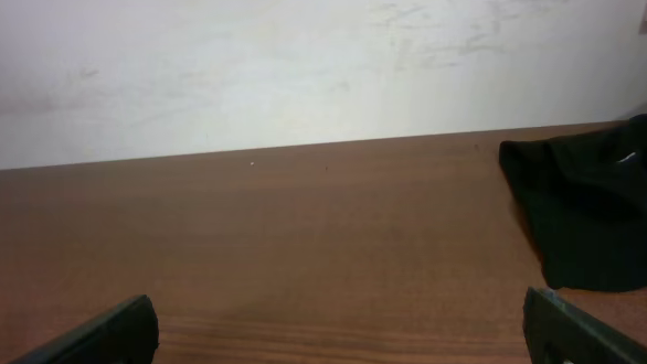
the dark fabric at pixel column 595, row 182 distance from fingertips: 344 millimetres.
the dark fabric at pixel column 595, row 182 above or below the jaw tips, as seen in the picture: Above.
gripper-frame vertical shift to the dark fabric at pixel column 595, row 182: Down 65 millimetres.
